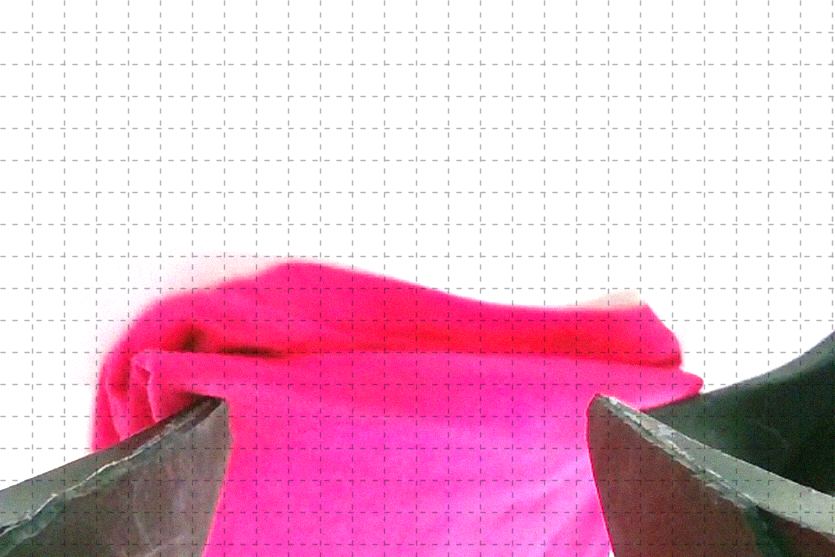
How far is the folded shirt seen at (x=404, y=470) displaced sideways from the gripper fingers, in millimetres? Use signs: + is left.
+3
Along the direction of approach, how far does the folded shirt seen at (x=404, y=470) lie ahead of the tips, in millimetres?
18
